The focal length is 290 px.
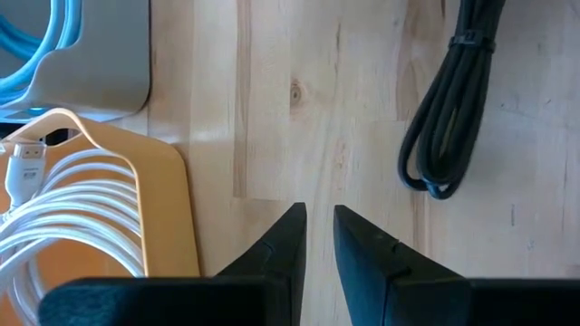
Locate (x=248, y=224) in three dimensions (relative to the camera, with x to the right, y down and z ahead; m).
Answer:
(-0.030, 0.039, 0.199)

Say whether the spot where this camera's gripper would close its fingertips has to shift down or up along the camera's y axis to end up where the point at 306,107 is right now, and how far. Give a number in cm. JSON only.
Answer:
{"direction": "up", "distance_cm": 5.5}

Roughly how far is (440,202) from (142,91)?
0.780 ft

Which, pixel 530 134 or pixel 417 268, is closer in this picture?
pixel 417 268

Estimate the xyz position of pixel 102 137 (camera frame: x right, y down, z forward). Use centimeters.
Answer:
(-10.7, -1.6, 16.5)

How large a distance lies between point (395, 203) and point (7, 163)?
26.7cm

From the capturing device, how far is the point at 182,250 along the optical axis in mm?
201

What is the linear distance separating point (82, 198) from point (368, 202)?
186 millimetres

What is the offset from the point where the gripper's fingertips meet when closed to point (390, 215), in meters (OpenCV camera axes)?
(0.042, 0.007, 0.047)

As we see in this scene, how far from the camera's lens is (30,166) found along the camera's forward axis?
19.9 centimetres

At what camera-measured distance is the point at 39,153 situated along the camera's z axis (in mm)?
201

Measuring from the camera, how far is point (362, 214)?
16.3 cm

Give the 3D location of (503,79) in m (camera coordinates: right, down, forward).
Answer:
(0.098, -0.040, 0.134)

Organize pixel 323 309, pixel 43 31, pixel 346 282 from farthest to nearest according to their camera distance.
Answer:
pixel 43 31 → pixel 323 309 → pixel 346 282

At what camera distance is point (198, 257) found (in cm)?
22.0

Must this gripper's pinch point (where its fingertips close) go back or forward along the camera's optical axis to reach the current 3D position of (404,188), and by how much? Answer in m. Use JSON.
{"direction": "forward", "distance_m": 0.044}

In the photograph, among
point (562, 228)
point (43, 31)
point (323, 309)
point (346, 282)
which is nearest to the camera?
point (346, 282)

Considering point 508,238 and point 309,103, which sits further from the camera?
point 309,103

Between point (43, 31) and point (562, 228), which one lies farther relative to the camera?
point (43, 31)

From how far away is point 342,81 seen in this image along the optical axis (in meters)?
0.171

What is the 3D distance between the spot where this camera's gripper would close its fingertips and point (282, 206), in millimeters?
80

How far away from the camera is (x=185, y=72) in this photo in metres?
0.234

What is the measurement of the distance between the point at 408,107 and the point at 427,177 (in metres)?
0.043

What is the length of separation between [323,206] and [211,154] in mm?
95

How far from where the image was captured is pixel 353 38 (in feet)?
0.554

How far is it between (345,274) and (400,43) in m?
0.128

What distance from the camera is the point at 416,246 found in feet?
0.490
